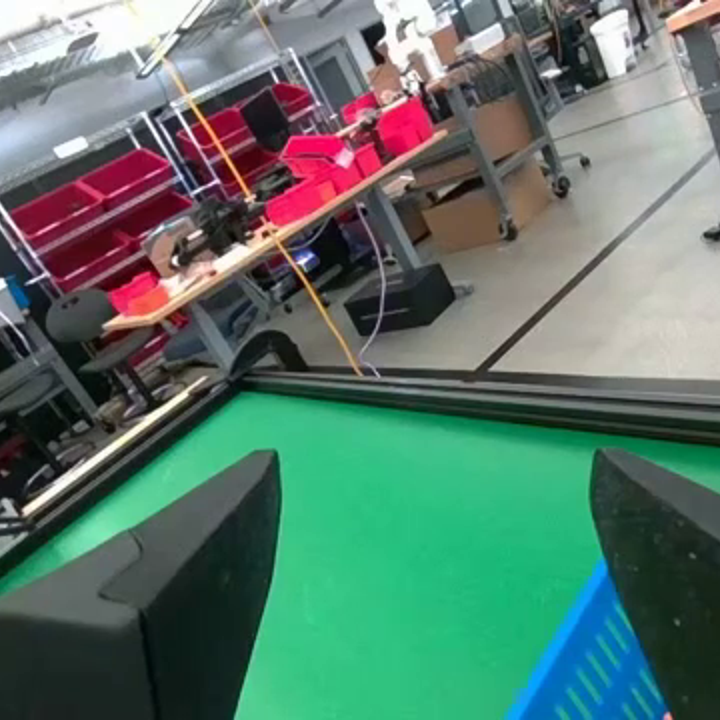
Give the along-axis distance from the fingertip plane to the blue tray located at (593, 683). about 5.6 centimeters
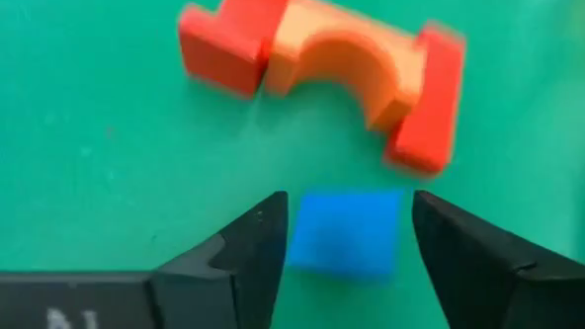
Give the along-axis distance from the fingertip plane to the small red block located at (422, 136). about 3.0 centimeters
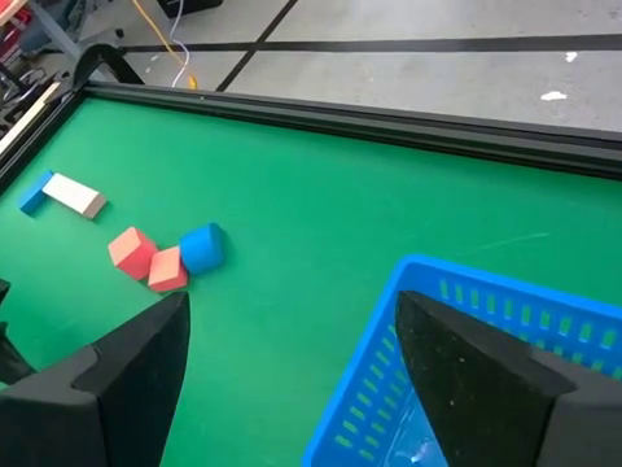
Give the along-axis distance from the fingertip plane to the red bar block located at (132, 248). about 22.9 centimeters
